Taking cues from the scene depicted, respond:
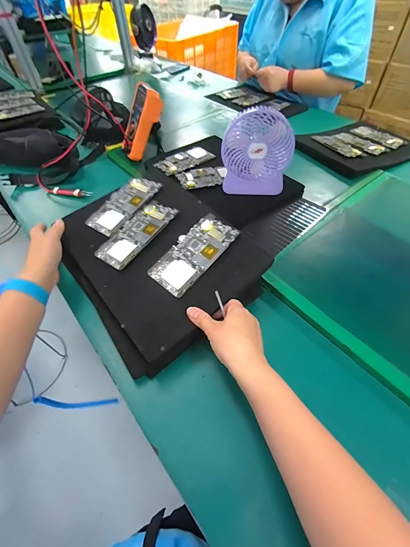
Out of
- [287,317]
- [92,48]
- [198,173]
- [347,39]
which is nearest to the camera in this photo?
[287,317]

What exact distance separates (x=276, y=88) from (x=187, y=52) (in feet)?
2.782

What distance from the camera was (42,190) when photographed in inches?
27.60

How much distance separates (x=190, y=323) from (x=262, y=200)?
0.358 m

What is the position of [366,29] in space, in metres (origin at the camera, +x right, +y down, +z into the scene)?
(0.520, -0.785, 0.841)

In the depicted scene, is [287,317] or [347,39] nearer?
[287,317]

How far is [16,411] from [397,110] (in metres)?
2.093

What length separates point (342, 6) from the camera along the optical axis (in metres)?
0.825

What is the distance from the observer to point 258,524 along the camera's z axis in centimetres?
28.8

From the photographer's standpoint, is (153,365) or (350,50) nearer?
(153,365)

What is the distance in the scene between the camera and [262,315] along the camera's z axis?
47.0cm

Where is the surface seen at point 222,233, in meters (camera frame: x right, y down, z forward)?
(0.030, -0.069, 0.448)

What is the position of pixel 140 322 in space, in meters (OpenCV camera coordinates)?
(-0.096, 0.073, 0.387)

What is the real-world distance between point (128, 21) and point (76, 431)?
1.651 metres

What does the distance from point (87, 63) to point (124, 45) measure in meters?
0.554

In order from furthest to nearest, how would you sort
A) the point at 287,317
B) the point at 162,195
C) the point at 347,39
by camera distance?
the point at 347,39
the point at 162,195
the point at 287,317

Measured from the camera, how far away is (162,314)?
0.390 meters

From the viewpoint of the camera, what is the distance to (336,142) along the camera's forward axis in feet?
2.481

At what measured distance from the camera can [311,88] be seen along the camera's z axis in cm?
94.7

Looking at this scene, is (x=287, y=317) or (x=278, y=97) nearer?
(x=287, y=317)

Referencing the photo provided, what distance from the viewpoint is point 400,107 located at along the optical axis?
1.214 metres

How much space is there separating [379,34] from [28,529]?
230.9 cm

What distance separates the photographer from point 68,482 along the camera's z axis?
925 mm
